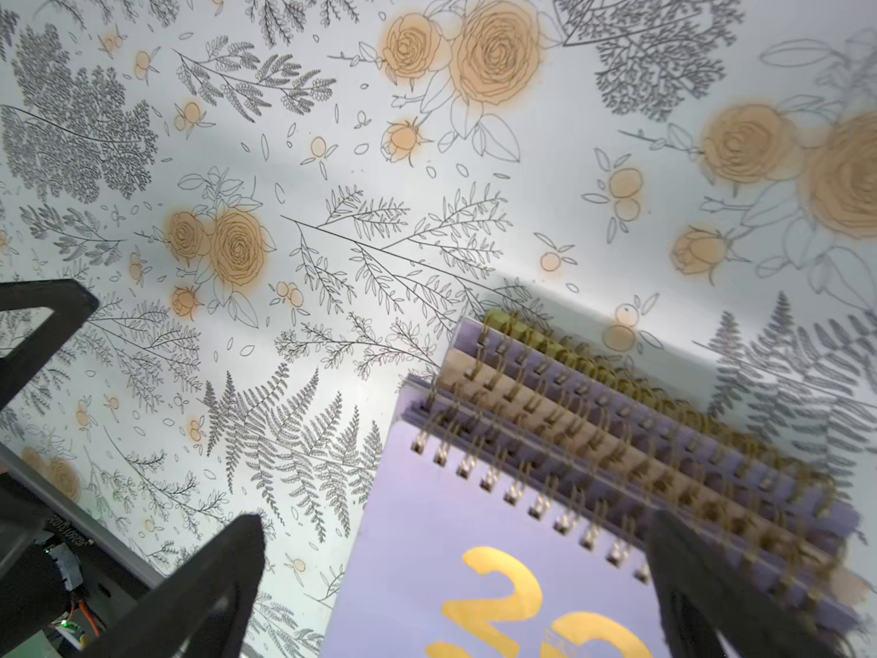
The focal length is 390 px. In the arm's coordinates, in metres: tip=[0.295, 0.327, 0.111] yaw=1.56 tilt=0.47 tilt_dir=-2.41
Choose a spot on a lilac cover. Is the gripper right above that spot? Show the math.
Lilac cover: pixel (433, 516)
Where the gripper would land: (483, 467)
Offset right in the image: about -0.018 m
Offset up in the image: about -0.019 m
Image right, in the arm's axes = (cos(yaw), sin(yaw)) = (cos(1.56), sin(1.56)) = (0.011, 1.000)
Image up, in the arm's axes = (-sin(yaw), cos(yaw)) = (-1.000, 0.011)
Move = offset right * image right + offset up * image up = -0.018 * (0.011, 1.000) + (-0.019) * (-1.000, 0.011) = (0.019, -0.018) m
Target = tip + move = (0.295, 0.327) + (0.019, -0.018) = (0.314, 0.309) m
Length of the move = sqrt(0.019^2 + (-0.018)^2) = 0.026 m
Lined up (within 0.02 m)? 0.026 >= 0.02, so no
